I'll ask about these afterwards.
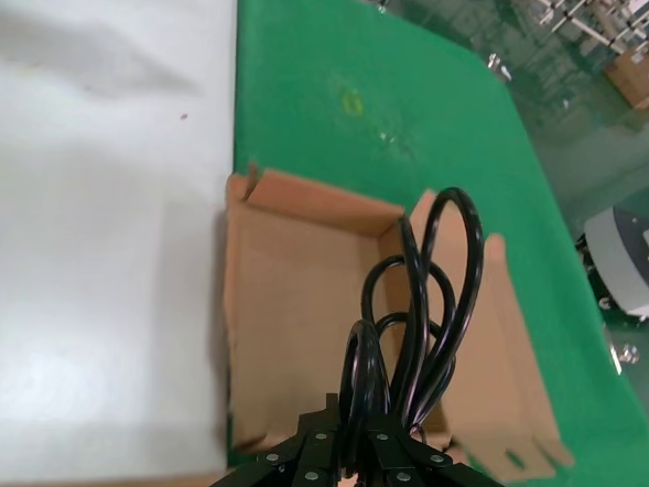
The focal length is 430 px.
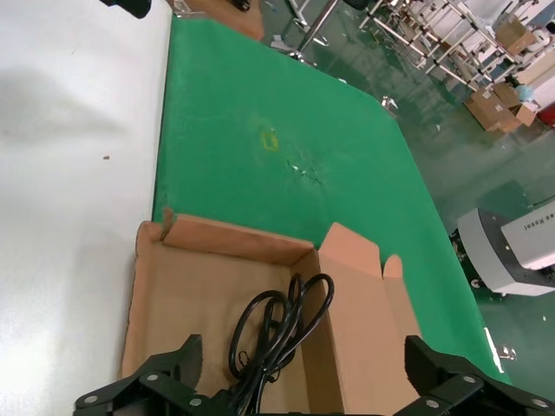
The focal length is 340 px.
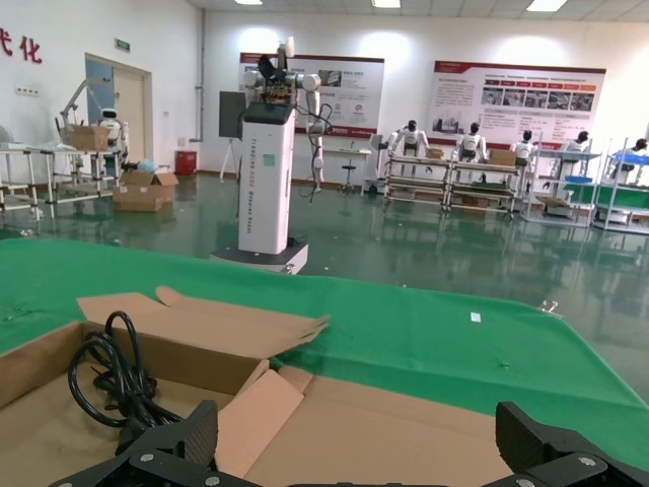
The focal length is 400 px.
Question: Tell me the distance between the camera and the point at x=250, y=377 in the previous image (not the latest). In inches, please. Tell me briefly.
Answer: 12.3 inches or so.

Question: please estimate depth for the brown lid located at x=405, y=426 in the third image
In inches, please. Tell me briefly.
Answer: Somewhere near 16.1 inches.

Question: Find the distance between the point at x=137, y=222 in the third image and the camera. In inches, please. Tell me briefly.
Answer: Roughly 168.8 inches from the viewpoint.

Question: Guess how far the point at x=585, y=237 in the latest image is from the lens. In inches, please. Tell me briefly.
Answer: 193.7 inches.

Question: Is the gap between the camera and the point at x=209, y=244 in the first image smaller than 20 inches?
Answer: Yes

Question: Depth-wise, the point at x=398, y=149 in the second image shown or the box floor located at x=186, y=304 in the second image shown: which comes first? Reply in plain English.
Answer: The box floor located at x=186, y=304 in the second image shown, it seems.

